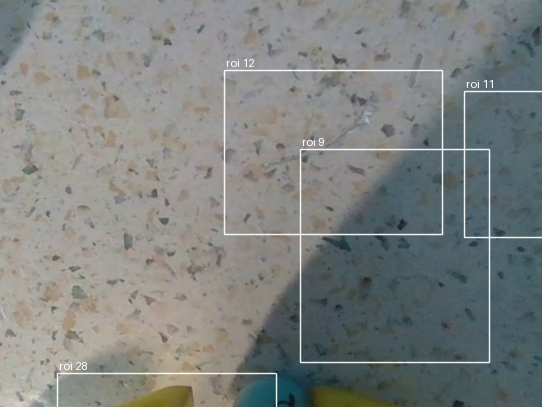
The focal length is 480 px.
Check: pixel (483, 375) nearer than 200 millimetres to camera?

yes

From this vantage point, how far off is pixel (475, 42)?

89 millimetres

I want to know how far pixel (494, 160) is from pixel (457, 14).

27 millimetres

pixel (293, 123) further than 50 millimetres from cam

yes

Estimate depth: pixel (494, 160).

88 millimetres

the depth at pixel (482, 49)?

89 millimetres

